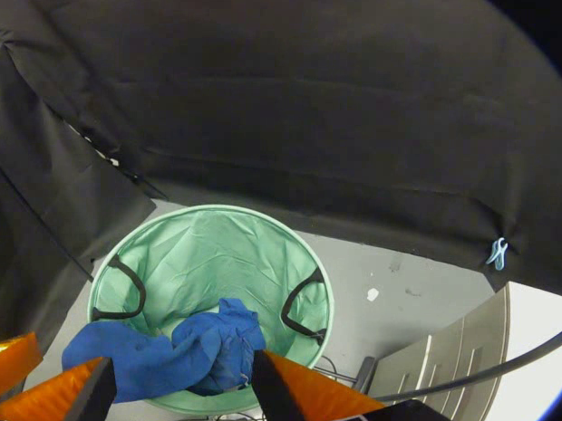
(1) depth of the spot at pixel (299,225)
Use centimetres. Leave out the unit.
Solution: 111
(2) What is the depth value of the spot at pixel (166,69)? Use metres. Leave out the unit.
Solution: 0.66
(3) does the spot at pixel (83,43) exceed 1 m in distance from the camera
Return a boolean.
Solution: False
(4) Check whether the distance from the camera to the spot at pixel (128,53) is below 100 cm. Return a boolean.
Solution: True
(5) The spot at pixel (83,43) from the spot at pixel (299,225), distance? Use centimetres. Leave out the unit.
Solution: 102
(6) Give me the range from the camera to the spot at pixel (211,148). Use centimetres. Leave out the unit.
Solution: 89
